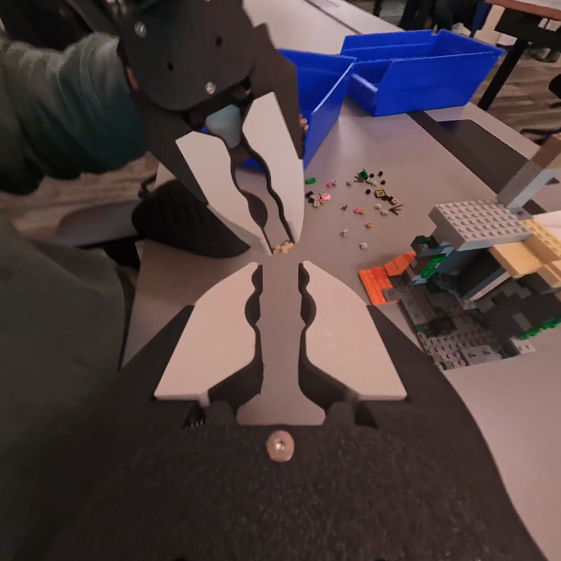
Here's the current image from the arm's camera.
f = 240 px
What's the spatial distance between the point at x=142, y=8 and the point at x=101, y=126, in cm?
13.7 cm

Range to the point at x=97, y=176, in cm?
162.1 cm

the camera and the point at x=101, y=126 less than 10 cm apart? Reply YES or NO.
NO

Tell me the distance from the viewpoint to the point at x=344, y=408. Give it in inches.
2.3 in

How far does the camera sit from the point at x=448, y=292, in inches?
10.8 in

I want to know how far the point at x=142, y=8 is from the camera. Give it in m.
0.122 m

